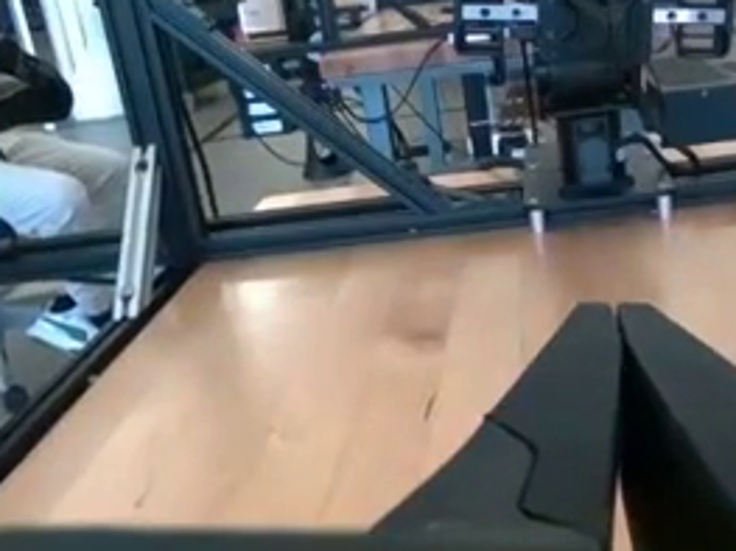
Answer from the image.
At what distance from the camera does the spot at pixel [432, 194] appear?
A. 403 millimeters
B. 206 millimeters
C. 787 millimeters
C
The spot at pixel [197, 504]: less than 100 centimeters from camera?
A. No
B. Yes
B
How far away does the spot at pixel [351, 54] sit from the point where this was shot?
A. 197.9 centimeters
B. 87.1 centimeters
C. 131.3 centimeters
A
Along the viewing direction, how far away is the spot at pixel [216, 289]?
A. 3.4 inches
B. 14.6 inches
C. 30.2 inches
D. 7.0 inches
C
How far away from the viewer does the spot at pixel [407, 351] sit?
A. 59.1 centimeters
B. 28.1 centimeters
A
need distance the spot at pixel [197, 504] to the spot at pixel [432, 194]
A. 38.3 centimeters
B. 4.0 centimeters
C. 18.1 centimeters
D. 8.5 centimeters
A
